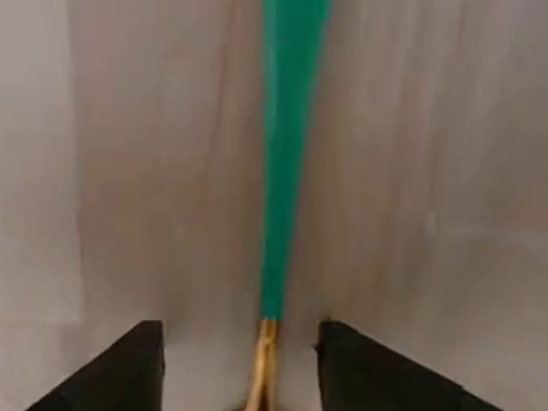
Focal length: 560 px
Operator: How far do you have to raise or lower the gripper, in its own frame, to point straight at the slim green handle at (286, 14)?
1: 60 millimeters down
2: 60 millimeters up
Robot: 2
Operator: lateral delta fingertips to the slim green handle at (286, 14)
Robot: 4 millimeters to the right
